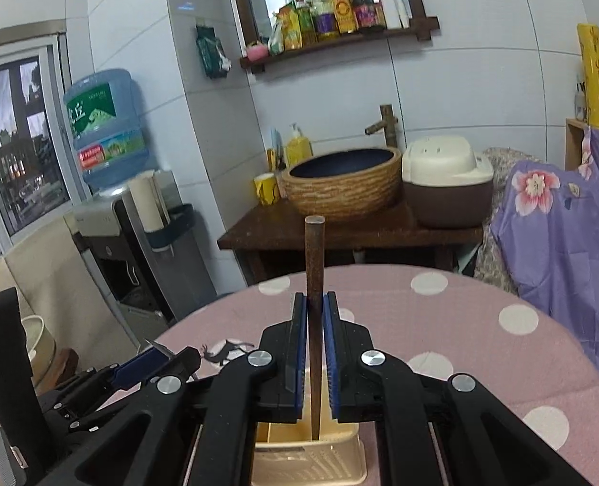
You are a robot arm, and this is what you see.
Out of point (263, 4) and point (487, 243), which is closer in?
Point (487, 243).
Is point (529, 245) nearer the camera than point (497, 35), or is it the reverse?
Point (529, 245).
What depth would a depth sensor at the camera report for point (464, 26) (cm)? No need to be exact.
69 centimeters.
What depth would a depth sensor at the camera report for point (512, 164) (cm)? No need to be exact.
64 centimeters.
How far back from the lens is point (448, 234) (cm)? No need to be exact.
64 centimeters.
